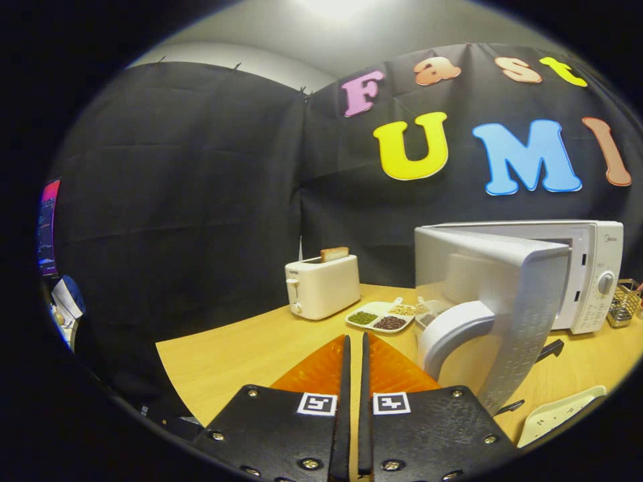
[INFO] estimated depth of the surface at column 252, row 221: 0.883m
[INFO] point-to-point distance the surface at column 272, row 300–the surface at column 308, row 410: 0.924m
[INFO] distance the surface at column 222, row 246 to the surface at column 463, row 195: 0.887m
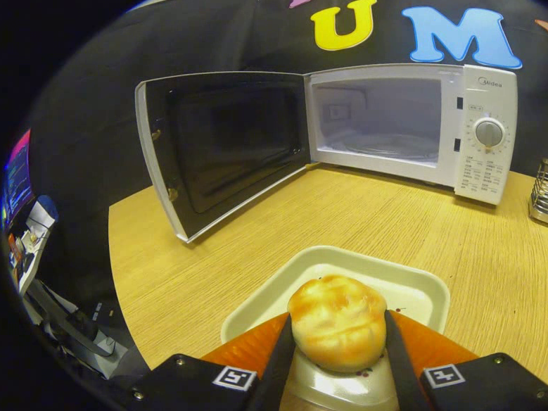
[INFO] estimated depth of the surface at column 167, row 238: 0.354m
[INFO] point-to-point distance the surface at column 470, row 73–the surface at column 216, row 184: 0.395m
[INFO] distance the surface at column 231, row 215 to the surface at column 480, row 242: 0.359m
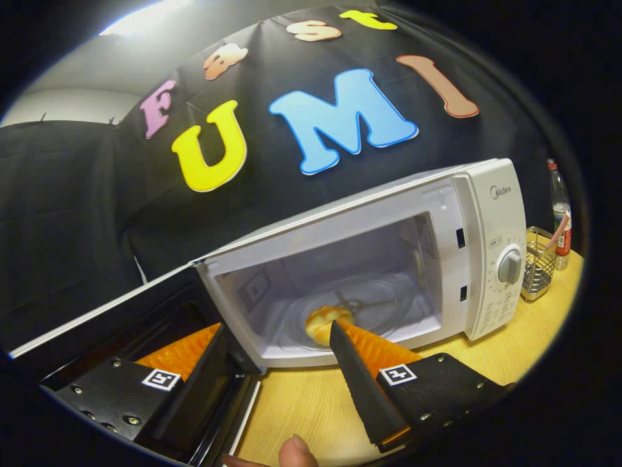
[INFO] estimated depth of the surface at column 328, row 193: 0.528m
[INFO] point-to-point distance the surface at column 158, row 307–the surface at column 298, row 163: 0.491m
[INFO] distance the surface at column 421, row 244 to the surface at column 284, row 347: 0.259m
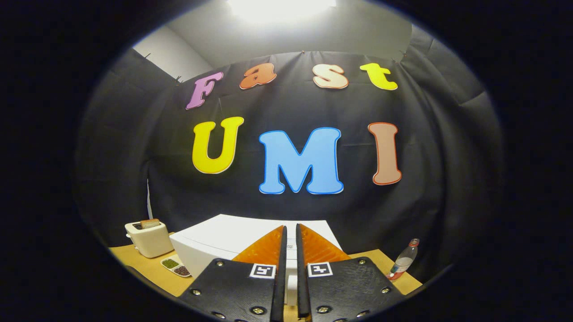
[INFO] estimated depth of the surface at column 350, row 228: 0.511m
[INFO] point-to-point distance the surface at column 375, row 234–the surface at column 241, row 97: 0.987m
[INFO] distance the surface at column 350, row 228 to the surface at column 310, row 138: 0.444m
